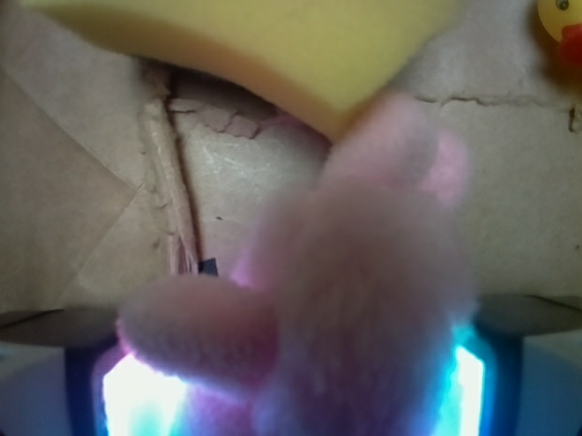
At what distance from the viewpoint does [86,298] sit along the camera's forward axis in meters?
0.068

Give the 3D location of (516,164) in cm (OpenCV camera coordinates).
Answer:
(4.5, -1.1, 6.0)

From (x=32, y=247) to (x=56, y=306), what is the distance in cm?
1.5

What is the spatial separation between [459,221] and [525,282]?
0.79 inches

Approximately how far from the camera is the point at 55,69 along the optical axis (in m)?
0.062

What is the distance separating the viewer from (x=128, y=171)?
0.063m

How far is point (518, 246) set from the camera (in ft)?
0.204

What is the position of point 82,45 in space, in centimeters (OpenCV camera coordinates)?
(-4.5, -3.8, 6.1)

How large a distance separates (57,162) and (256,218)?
4.7cm

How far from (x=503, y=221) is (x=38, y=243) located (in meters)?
0.104

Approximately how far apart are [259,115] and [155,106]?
0.021 meters

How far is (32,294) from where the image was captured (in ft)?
0.226

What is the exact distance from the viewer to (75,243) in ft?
0.217

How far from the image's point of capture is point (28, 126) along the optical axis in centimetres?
6.4

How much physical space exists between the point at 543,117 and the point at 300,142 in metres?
0.049

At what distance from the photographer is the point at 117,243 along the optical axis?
0.213 ft

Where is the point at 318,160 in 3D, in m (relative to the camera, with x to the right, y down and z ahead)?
(0.005, -0.011, 0.062)

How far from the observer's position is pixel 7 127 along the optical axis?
0.064 metres
